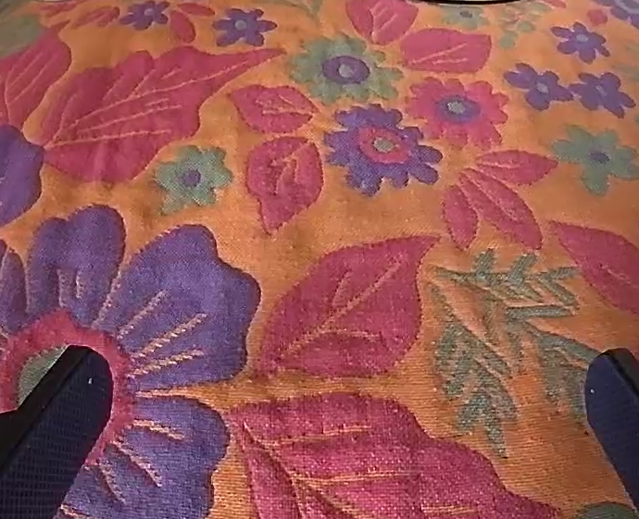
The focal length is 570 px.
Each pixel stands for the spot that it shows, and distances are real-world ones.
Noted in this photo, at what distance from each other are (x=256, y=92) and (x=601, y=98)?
143 millimetres

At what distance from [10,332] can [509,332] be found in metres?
0.141

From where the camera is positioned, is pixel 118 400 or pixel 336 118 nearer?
pixel 118 400

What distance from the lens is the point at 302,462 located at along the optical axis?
13.0cm

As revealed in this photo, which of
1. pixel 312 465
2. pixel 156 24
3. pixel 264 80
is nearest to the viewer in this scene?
pixel 312 465

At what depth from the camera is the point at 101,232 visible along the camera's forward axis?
17.3 centimetres

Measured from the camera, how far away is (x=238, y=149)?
0.196 m

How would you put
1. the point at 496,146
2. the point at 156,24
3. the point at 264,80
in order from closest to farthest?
the point at 496,146 → the point at 264,80 → the point at 156,24

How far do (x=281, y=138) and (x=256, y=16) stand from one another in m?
0.091

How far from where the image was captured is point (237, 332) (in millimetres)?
152

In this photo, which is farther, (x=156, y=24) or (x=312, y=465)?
(x=156, y=24)

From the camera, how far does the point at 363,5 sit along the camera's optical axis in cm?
25.9

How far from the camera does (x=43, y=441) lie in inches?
3.23

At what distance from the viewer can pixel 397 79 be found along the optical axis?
22.0 centimetres

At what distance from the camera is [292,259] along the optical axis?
16.7 centimetres

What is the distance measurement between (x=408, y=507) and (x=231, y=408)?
0.161 feet

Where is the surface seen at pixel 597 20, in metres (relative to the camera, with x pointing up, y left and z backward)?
(0.120, -0.144, -0.250)

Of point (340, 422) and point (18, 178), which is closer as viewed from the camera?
point (340, 422)

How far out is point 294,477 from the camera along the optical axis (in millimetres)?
128

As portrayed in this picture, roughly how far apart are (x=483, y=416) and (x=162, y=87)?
0.575ft

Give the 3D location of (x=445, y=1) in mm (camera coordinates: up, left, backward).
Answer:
(130, -64, -262)

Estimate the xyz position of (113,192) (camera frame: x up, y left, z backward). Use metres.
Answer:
(0.021, 0.070, -0.183)

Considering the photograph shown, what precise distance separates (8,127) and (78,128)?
34 mm
